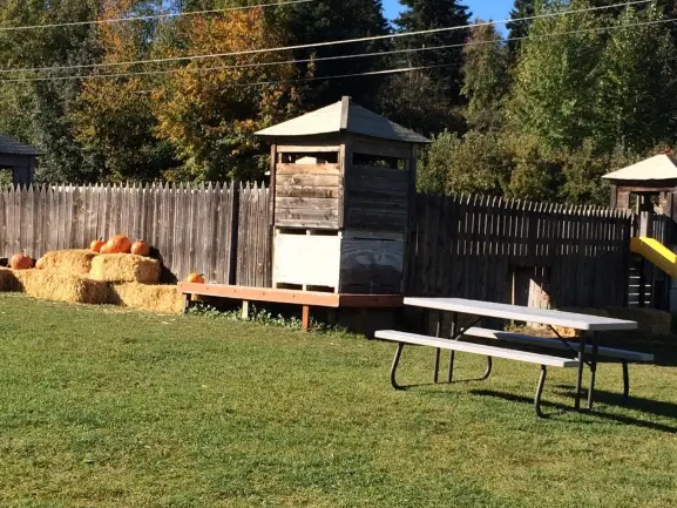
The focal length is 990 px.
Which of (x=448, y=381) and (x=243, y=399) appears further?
(x=448, y=381)

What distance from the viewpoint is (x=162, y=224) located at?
17.0 meters

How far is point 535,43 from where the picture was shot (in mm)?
59074

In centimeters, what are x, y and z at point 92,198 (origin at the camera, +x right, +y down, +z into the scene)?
(-449, -100, 1845)

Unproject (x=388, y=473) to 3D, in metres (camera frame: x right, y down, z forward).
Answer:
(0.31, 1.36, 6.06)

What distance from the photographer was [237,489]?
555 centimetres

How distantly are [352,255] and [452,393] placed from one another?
467 cm

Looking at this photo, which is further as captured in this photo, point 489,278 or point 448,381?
point 489,278

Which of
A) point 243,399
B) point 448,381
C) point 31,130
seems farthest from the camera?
point 31,130

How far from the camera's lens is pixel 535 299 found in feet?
52.9

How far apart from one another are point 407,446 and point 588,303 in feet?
36.4

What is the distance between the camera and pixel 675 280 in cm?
1921

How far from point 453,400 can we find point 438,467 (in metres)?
2.41

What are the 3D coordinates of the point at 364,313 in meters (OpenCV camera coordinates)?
(0.36, 0.82, 13.58)

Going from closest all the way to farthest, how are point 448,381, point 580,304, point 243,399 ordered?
point 243,399
point 448,381
point 580,304

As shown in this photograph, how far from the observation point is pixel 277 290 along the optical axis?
13.7 meters

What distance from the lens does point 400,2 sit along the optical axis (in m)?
77.3

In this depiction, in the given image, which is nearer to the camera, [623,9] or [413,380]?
[413,380]

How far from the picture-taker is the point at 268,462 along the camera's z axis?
20.2ft

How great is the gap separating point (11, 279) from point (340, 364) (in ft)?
28.4

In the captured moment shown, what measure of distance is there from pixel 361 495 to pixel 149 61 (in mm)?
43706

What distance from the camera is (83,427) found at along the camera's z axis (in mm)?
6727

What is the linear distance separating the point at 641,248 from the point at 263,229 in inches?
291
